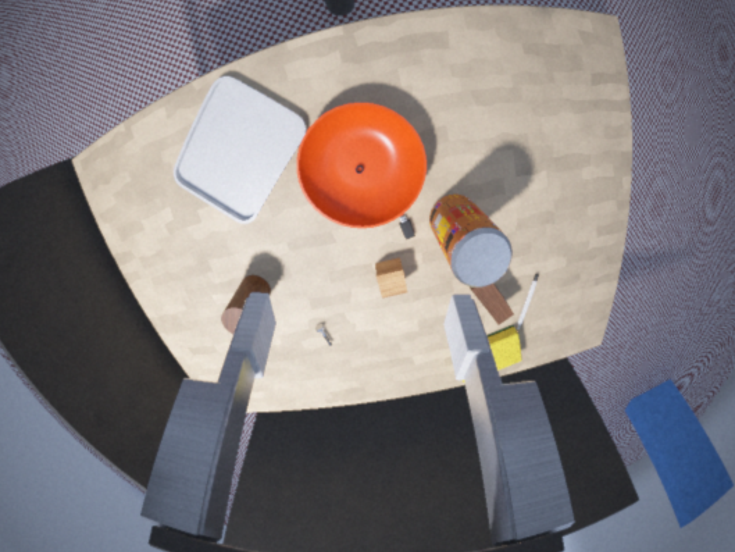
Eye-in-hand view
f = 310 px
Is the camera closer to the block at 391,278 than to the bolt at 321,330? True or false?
true

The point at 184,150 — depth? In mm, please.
I'd say 333 mm.

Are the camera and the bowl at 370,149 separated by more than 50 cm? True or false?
false

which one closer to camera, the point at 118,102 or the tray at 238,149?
the tray at 238,149

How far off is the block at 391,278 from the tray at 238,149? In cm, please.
Around 25 cm, point to point.

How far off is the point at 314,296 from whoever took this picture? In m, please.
I'd say 0.46 m.

